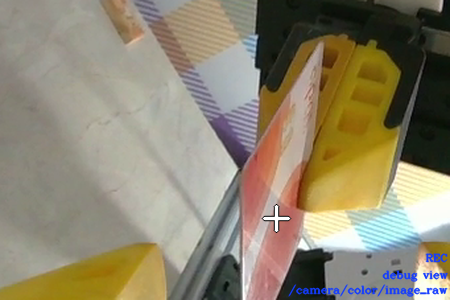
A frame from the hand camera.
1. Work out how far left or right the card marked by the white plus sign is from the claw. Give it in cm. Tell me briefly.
My estimate is 0.3 cm left.
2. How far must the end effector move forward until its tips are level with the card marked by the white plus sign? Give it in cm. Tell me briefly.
The card marked by the white plus sign: 3.9 cm.
